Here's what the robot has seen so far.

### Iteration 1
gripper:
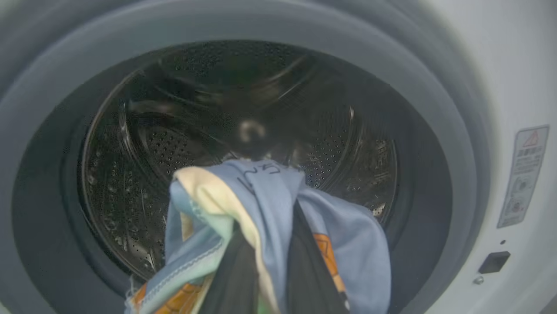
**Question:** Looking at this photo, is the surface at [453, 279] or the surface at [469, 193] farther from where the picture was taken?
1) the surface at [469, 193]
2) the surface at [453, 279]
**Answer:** 2) the surface at [453, 279]

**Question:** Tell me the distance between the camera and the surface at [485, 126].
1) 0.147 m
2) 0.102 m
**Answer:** 2) 0.102 m

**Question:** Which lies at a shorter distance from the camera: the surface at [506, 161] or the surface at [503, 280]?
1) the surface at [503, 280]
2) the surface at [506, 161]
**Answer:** 2) the surface at [506, 161]

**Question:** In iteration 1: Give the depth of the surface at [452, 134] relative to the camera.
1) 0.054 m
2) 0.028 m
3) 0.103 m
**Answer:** 3) 0.103 m


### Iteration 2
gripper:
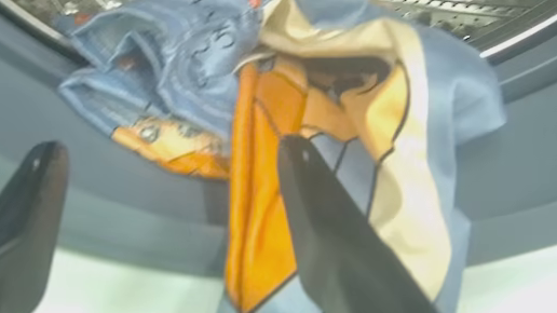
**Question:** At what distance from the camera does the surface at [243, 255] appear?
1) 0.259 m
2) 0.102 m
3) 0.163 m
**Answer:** 3) 0.163 m

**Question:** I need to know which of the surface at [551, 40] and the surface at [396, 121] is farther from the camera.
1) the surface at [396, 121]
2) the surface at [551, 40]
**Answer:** 2) the surface at [551, 40]

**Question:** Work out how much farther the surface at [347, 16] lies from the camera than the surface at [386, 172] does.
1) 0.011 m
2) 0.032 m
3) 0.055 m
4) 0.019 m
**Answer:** 2) 0.032 m


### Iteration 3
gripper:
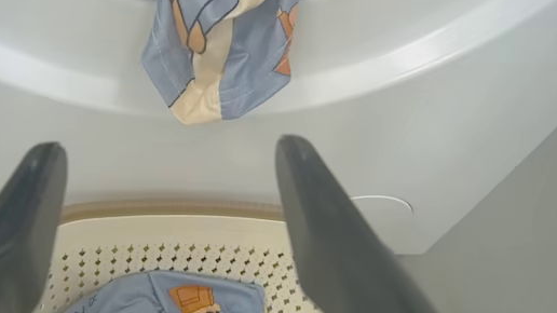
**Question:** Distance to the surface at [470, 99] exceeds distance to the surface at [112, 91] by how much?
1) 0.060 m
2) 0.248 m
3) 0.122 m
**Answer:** 1) 0.060 m

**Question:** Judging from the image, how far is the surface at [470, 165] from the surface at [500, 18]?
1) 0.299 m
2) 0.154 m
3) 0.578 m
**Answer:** 2) 0.154 m

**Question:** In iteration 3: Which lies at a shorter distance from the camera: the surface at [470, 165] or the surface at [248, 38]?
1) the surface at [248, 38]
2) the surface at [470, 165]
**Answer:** 1) the surface at [248, 38]

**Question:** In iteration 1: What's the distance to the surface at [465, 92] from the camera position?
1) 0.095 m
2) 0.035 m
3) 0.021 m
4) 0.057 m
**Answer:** 1) 0.095 m

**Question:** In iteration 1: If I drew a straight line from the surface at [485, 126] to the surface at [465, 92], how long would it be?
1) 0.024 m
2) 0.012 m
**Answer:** 1) 0.024 m

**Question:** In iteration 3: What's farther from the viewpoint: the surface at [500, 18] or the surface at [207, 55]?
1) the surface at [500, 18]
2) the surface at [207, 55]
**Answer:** 1) the surface at [500, 18]

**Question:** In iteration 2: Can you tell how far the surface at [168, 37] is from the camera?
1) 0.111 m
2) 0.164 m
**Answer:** 2) 0.164 m

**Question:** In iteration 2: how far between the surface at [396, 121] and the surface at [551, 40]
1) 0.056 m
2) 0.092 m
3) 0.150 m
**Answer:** 2) 0.092 m

